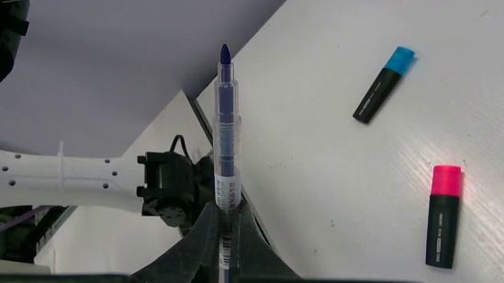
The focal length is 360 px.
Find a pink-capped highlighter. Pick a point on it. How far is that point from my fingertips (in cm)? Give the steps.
Where the fingertips would meet: pixel (228, 211), depth ≈ 14.9 cm
Pink-capped highlighter: pixel (446, 186), depth ≈ 36.5 cm
Forward = object depth - fingertip depth = 36.5 - 14.9 = 21.6 cm
Right of the fingertips ≈ 21.3 cm
Down from the fingertips ≈ 0.3 cm
Distance = √(forward² + right² + down²) = √(21.6² + 21.3² + 0.3²) = 30.3 cm
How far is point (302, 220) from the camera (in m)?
0.476
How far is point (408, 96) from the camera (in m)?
0.442
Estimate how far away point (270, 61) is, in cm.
62.2
